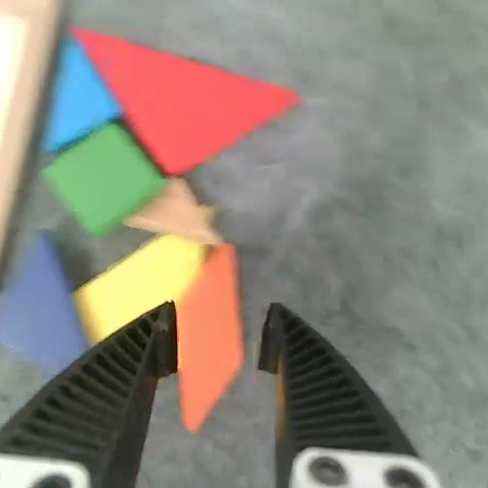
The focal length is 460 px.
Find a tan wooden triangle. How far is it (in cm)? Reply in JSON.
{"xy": [174, 212], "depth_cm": 18.4}
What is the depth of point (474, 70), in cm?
20.5
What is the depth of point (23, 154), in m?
0.178
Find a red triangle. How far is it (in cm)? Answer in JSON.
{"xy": [189, 109], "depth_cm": 19.0}
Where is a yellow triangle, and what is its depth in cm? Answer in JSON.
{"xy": [154, 277], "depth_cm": 18.4}
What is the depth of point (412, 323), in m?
0.204
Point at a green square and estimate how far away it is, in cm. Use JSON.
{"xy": [104, 177], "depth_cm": 18.0}
